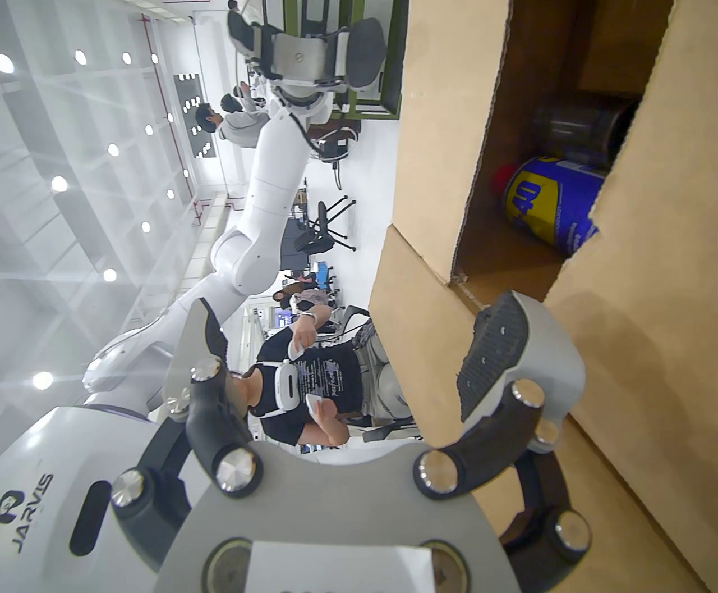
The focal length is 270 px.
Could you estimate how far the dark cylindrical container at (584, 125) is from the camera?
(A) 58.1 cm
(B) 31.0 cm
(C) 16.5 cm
(C)
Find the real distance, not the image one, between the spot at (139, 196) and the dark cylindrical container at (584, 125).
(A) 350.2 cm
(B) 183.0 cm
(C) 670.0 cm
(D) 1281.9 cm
(C)
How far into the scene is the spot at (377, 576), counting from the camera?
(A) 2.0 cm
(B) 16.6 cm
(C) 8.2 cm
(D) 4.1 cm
(D)
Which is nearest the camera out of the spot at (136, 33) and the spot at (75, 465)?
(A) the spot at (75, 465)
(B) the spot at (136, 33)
(A)
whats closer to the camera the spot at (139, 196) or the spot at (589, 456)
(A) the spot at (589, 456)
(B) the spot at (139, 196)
(A)
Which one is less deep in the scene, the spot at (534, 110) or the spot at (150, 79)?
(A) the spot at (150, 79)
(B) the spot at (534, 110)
(B)
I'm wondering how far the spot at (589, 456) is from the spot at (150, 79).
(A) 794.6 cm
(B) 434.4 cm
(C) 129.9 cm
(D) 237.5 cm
(A)
